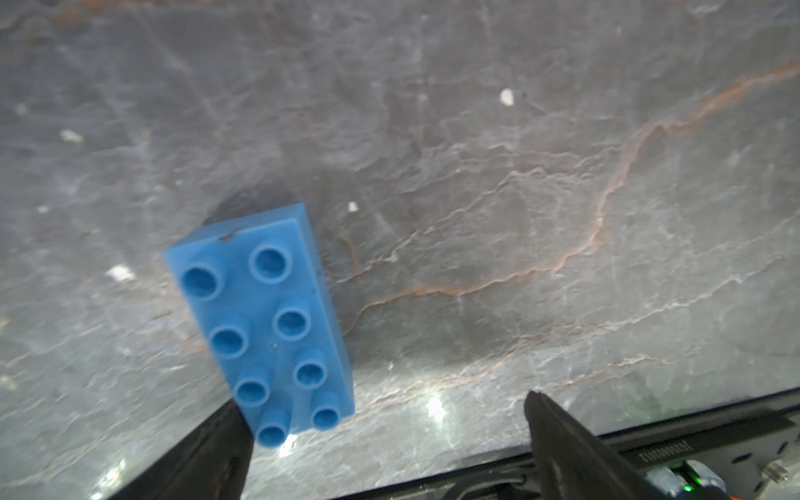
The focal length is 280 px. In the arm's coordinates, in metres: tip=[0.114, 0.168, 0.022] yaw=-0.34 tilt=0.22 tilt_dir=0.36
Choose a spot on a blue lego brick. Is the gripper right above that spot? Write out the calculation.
Blue lego brick: pixel (246, 266)
Where the gripper would land: (386, 370)
Offset right in the image ≈ -0.039 m
Offset up in the image ≈ 0.053 m
Image right, in the arm's axes = (cos(yaw), sin(yaw)) = (cos(-0.34), sin(-0.34)) = (0.943, -0.333)
Image up, in the arm's axes = (-sin(yaw), cos(yaw)) = (0.333, 0.943)
Move = offset right · image right + offset up · image up = -0.039 · (0.943, -0.333) + 0.053 · (0.333, 0.943) = (-0.019, 0.063) m
Target = tip + move = (0.114, 0.168) + (-0.019, 0.063) = (0.095, 0.231) m
Length of the move = √((-0.019)² + 0.063²) = 0.066 m
Lined up (within 0.02 m)? 0.066 ≥ 0.02, so no
